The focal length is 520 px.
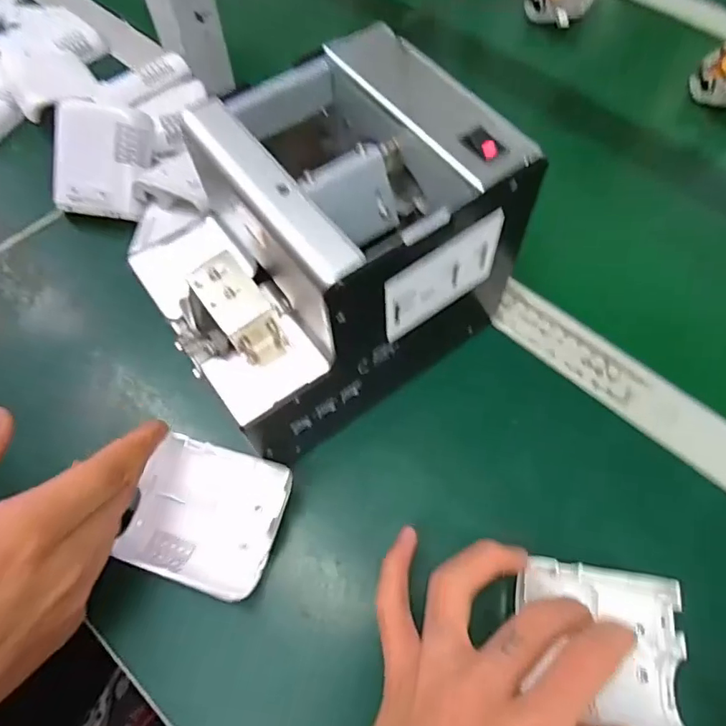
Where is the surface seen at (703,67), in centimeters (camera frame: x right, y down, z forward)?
(31.1, -26.9, 46.6)

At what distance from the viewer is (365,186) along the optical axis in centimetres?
26.3

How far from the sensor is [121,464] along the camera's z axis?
0.849ft

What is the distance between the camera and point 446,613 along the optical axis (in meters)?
0.23

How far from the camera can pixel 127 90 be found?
41.3 centimetres

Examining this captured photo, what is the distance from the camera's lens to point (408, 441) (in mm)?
355

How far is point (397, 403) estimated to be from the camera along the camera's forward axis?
1.168 ft

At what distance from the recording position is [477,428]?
1.178 feet

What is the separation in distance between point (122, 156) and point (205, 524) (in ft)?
0.90

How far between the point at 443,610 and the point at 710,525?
0.19 metres

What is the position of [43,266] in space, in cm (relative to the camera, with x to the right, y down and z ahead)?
(-23.6, -7.2, 40.1)

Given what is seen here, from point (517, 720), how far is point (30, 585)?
198 mm

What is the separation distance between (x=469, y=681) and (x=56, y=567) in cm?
17.6

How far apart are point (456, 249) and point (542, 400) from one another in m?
0.15

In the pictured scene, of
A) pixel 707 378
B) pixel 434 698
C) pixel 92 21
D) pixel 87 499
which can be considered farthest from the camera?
pixel 707 378

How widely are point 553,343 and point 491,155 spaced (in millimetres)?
164

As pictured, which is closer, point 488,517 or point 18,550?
point 18,550

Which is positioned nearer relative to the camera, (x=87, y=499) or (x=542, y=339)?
(x=87, y=499)

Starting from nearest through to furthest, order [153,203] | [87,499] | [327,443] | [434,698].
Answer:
[434,698] < [87,499] < [327,443] < [153,203]

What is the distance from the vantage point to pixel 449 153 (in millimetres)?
236

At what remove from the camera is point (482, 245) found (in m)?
0.26

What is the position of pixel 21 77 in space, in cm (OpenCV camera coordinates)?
(-28.3, -23.8, 45.4)
